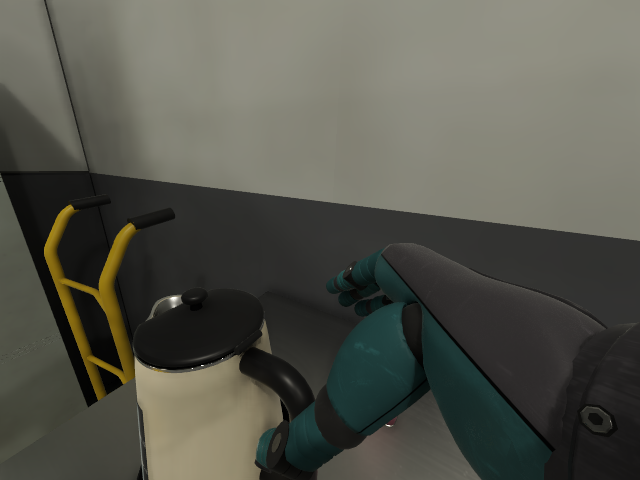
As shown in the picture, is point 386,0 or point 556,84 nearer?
point 556,84

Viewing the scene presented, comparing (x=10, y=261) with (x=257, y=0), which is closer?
(x=257, y=0)

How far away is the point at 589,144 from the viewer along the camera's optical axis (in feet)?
1.028

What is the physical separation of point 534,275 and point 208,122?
817 millimetres

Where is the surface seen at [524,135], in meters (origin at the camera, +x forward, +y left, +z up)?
(0.342, -0.303, 0.155)

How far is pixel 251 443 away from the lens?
0.755ft

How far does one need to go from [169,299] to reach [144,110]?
82.6 cm

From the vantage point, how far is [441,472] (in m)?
0.298

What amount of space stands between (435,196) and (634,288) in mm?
293

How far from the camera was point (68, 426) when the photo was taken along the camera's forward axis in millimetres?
332

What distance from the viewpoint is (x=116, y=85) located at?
2.708ft

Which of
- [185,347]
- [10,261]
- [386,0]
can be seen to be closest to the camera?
[185,347]

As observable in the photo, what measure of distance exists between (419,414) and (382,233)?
0.315 metres

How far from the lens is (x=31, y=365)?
78.3cm

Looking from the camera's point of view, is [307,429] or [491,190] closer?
[307,429]

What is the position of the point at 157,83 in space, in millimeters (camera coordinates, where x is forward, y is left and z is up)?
(714, 502, 484)

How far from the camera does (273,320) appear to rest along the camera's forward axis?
57.2 cm

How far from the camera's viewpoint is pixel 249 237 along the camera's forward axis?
68.7 centimetres

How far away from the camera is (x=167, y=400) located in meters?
0.190

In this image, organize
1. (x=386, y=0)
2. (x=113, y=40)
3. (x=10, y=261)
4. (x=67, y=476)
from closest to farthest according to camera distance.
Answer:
(x=67, y=476) < (x=386, y=0) < (x=10, y=261) < (x=113, y=40)

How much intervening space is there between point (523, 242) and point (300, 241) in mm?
440

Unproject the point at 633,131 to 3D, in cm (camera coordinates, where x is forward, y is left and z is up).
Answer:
(29.3, -39.7, 13.7)

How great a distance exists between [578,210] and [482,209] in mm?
115
